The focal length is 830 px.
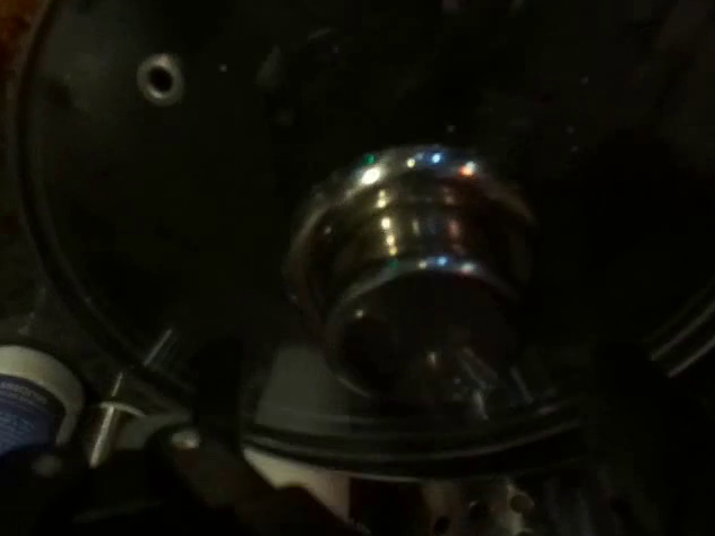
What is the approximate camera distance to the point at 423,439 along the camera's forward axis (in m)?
0.26

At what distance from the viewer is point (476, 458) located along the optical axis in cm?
25.3

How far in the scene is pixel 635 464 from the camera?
0.15 metres

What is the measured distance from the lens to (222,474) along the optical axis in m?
0.11

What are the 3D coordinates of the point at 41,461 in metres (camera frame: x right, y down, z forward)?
(-0.042, 0.026, 0.106)

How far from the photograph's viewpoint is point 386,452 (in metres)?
0.26

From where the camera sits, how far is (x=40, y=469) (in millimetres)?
105

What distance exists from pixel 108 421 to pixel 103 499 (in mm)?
209

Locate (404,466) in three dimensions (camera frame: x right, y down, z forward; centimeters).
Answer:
(1.4, 6.1, 25.6)

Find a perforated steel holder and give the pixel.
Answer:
(502, 522)

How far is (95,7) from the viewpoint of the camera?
16.5 centimetres

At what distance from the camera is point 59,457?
109 mm
